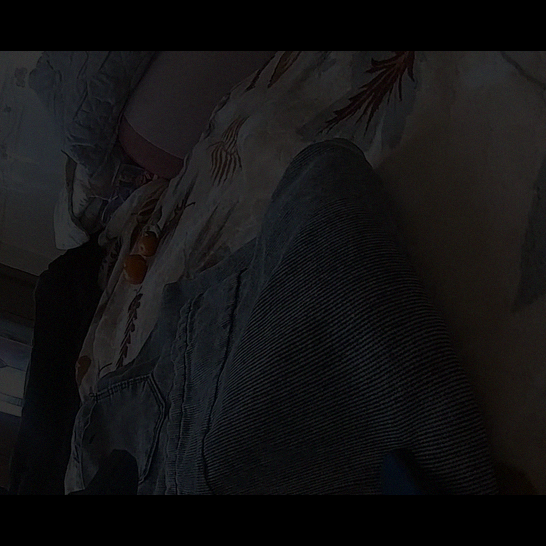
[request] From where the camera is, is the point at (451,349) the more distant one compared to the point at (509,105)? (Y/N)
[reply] N
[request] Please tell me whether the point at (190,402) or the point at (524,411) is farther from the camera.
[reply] point at (190,402)
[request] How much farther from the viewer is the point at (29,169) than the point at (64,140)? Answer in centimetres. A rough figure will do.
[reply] 33
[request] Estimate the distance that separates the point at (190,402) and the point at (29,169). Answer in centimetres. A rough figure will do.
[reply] 123
